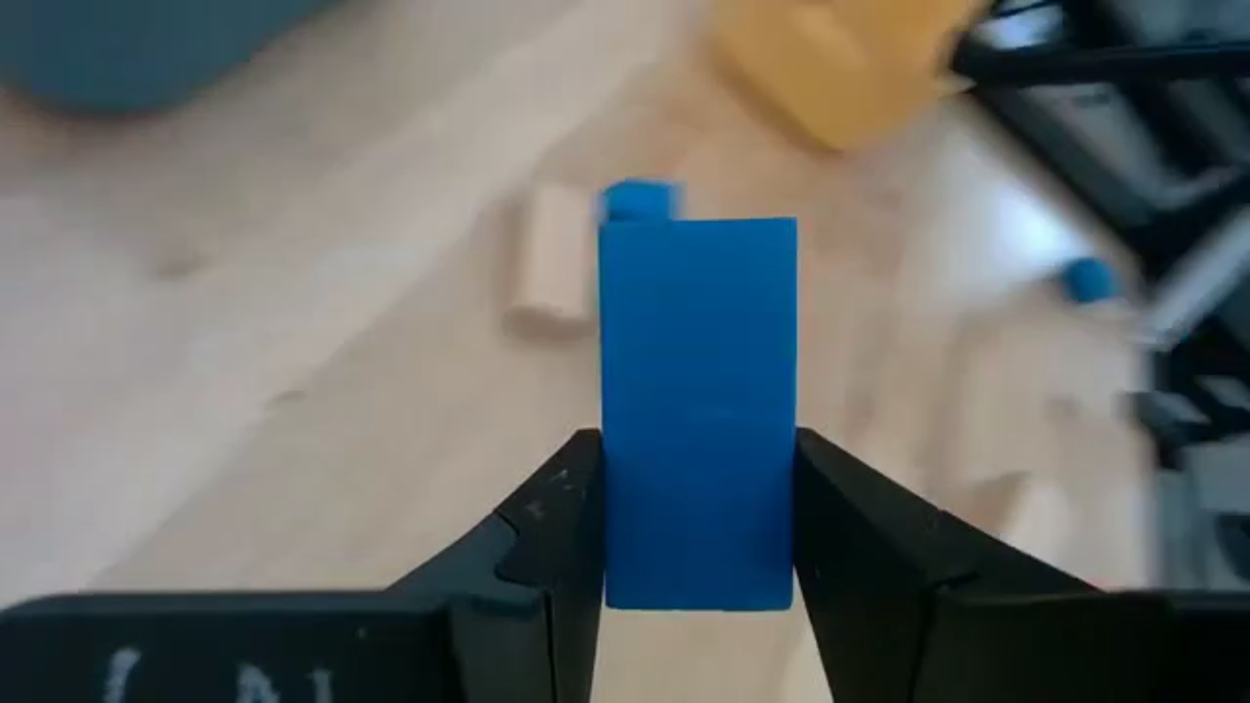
The breadth of the blue block at (696, 276) is about 2.8 cm.
The distance from the camera to the blue block at (696, 276) is 9.1 cm.
In real life, the blue block at (696, 276) is about 5.6 cm long.
